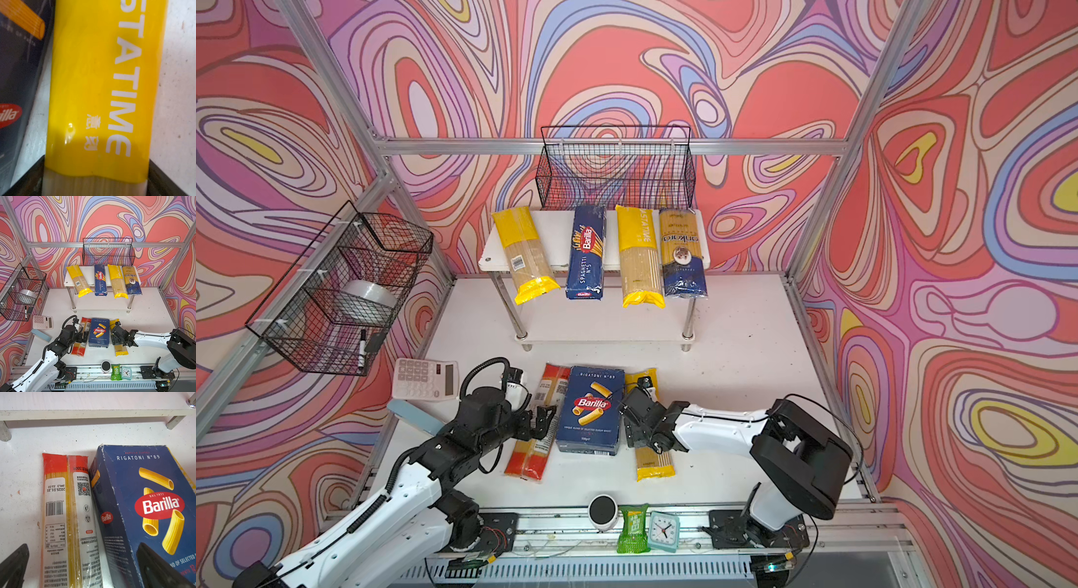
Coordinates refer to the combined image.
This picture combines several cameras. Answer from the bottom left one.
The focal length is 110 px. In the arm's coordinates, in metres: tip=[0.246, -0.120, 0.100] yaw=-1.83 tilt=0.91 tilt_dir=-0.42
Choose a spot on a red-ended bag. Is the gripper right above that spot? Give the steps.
Red-ended bag: pixel (68, 510)
Going straight down, the gripper lands at: (72, 548)
Offset right in the picture ≈ -0.007 m
Offset up in the picture ≈ 0.047 m
Picture right, in the arm's axes = (cos(yaw), sin(yaw)) = (cos(-1.83), sin(-1.83)) = (-0.256, -0.967)
Picture up, in the arm's axes = (-sin(yaw), cos(yaw)) = (0.967, -0.256)
Move = offset right · picture right + offset up · picture up = -0.007 · (-0.256, -0.967) + 0.047 · (0.967, -0.256) = (0.047, -0.005) m
Target = tip + move = (0.246, -0.120) + (0.047, -0.005) = (0.293, -0.125) m
Distance to move = √(0.047² + (-0.005)²) = 0.047 m
Lined up (within 0.02 m)? 0.047 ≥ 0.02, so no
